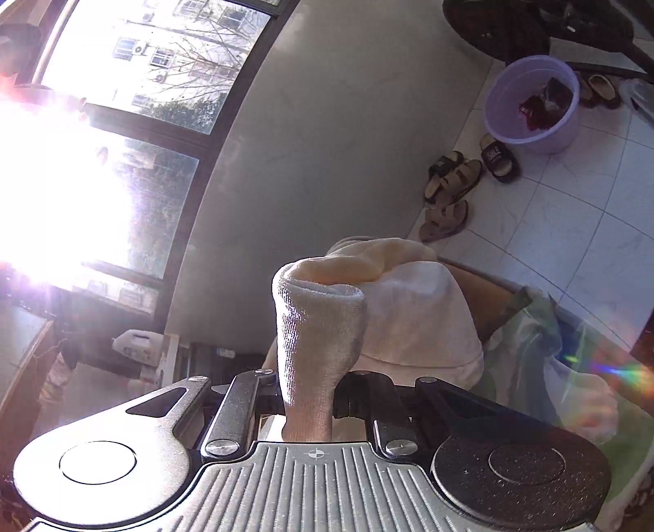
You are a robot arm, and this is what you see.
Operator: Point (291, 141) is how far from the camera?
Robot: approximately 1214 mm
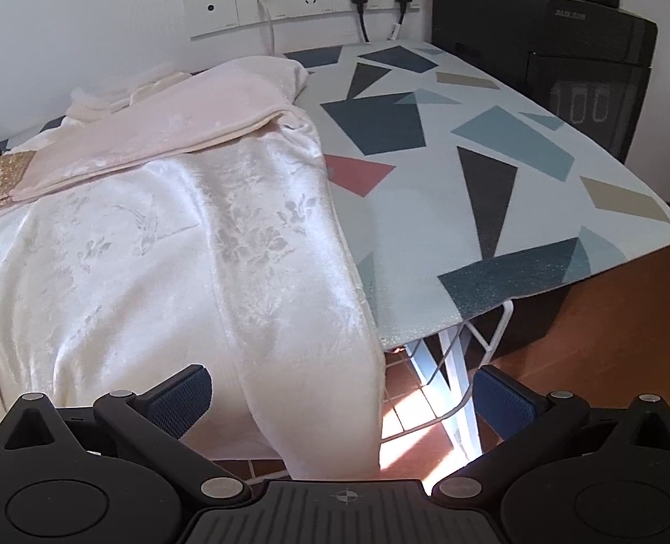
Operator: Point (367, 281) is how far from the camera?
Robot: approximately 250 mm
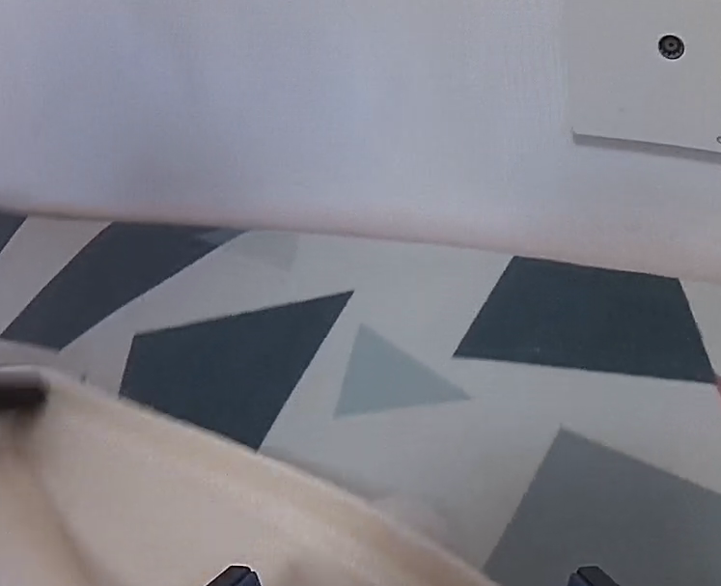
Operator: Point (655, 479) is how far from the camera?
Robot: approximately 230 mm
